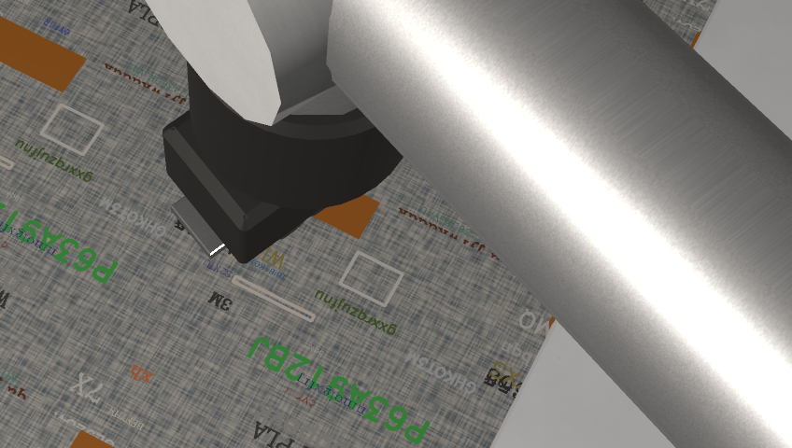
**Question:** What's the range from the camera to pixel <582, 209> in cm? Format: JSON
**Answer:** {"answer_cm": 31.9}

**Question:** pixel <560, 432> or pixel <455, 200> nearer to camera
Format: JSON
**Answer:** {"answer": "pixel <455, 200>"}

**Question:** Between pixel <60, 341> and pixel <718, 325>, what's closest to the camera? Format: JSON
**Answer:** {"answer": "pixel <718, 325>"}

**Question:** Now find how far pixel <111, 46> is from pixel <582, 209>. (Unit: cm) Format: JSON
**Answer:** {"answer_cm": 139.2}

**Question:** I'd like the distance from the camera to pixel <342, 95>. (Unit: cm) Format: JSON
**Answer:** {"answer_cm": 43.1}

**Question:** Length of the straight line joining pixel <560, 432> and pixel <342, 95> in cm? Format: JSON
**Answer:** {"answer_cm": 47.5}

